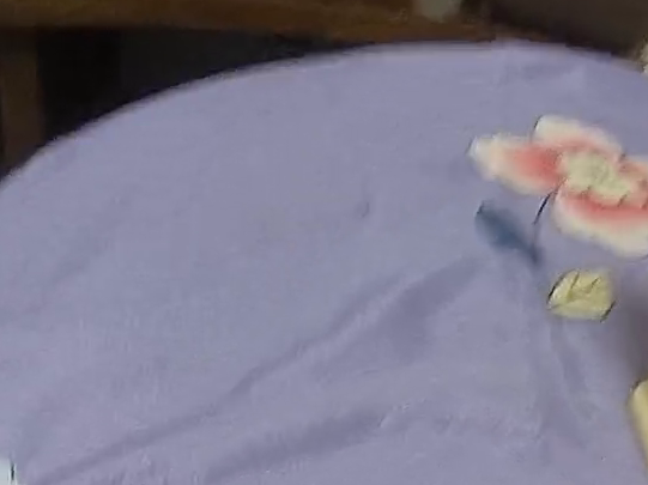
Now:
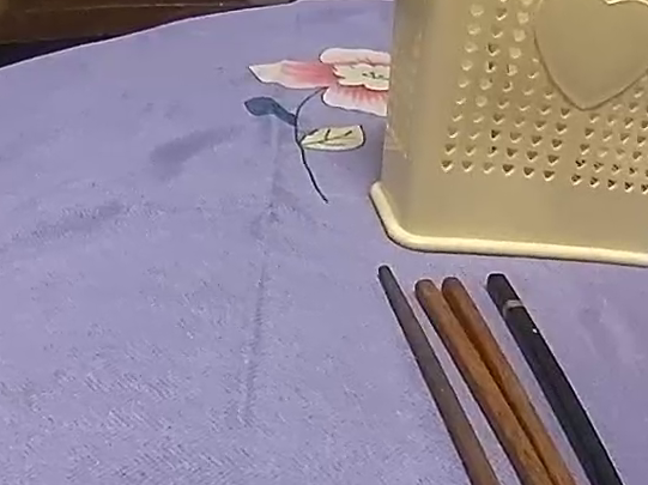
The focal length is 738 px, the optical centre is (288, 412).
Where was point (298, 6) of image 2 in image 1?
[502, 49]
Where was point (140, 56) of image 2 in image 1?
[337, 107]
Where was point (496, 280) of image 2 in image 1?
out of view
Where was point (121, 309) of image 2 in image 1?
out of view
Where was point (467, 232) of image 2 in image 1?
out of view
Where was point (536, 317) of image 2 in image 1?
out of view
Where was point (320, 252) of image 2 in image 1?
out of view
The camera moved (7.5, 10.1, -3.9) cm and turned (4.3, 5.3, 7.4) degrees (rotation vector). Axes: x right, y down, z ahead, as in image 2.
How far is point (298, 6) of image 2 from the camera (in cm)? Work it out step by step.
Match in image 1: (502, 49)
Lens distortion: too large to triangulate
Estimated depth ≈ 57.1 cm
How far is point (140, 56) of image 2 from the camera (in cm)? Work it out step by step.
Match in image 1: (337, 107)
Lens distortion: too large to triangulate
Estimated depth ≈ 48.5 cm
